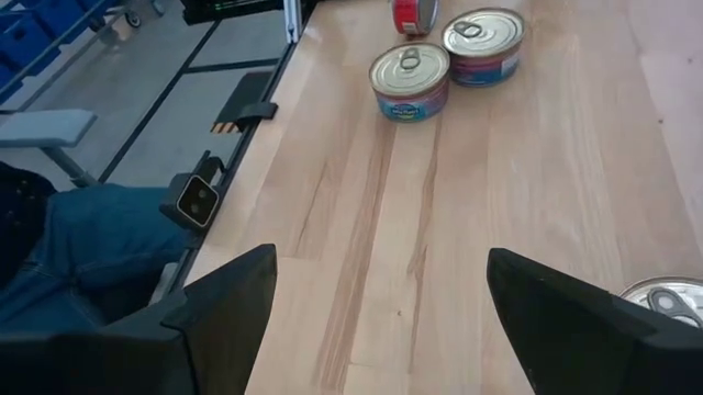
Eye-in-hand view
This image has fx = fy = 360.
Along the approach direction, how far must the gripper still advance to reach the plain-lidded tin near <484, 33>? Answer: 313 mm
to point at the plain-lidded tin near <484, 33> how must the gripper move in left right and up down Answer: right: 128 mm and up: 89 mm
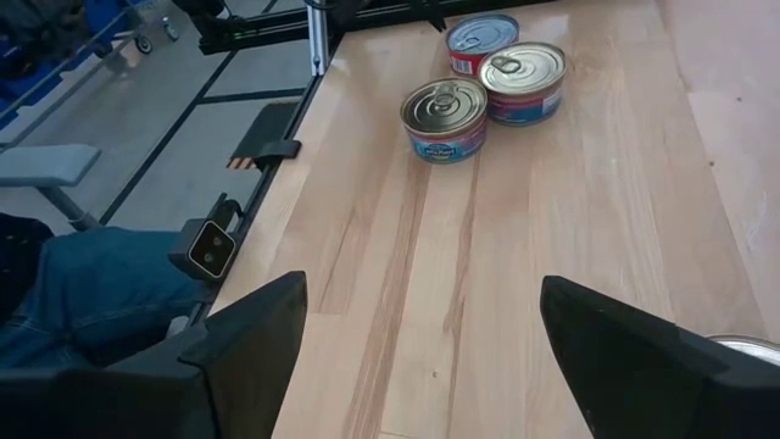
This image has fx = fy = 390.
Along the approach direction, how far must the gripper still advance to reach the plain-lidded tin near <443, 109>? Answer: 302 mm
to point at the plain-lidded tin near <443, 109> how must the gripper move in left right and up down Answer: right: 39 mm and up: 23 mm
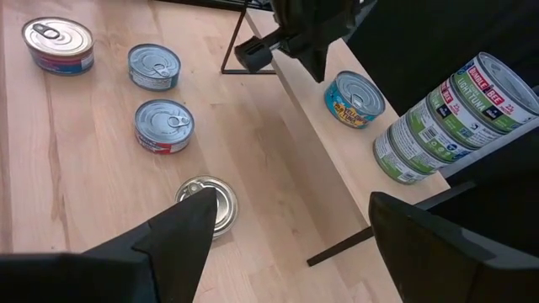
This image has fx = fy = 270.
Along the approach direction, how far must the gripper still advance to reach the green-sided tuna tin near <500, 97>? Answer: 158 mm
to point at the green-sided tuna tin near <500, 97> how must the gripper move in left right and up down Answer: right: 203 mm and up: 17 mm
